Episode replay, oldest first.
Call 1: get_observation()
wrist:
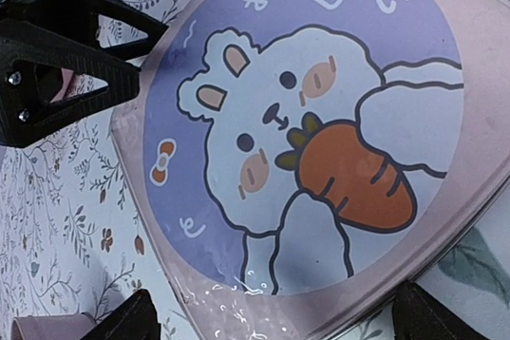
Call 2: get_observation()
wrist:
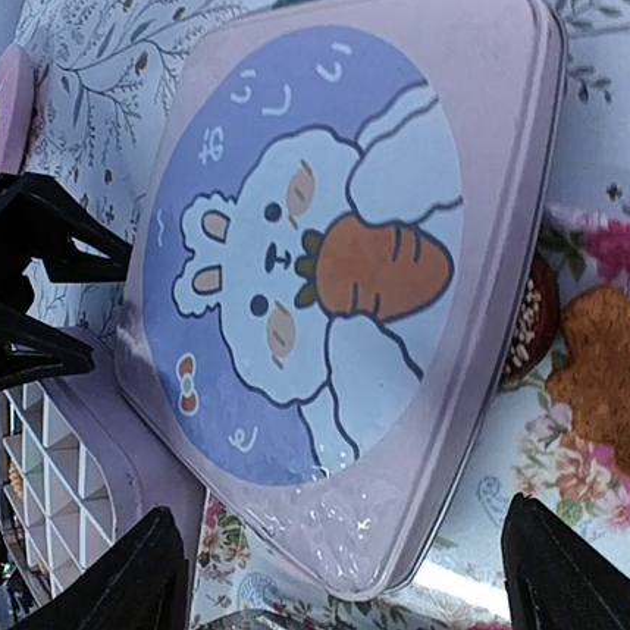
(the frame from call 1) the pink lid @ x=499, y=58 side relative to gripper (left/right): Right.
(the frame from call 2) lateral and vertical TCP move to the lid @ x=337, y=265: Left: 0.2 cm, up: 2.9 cm.
